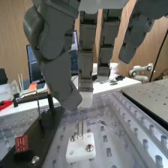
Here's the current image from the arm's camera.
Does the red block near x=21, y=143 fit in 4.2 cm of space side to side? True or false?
true
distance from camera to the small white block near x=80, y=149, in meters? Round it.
about 0.14 m
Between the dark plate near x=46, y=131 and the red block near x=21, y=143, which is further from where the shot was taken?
the dark plate
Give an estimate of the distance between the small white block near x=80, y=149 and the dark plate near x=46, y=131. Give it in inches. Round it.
about 4 in
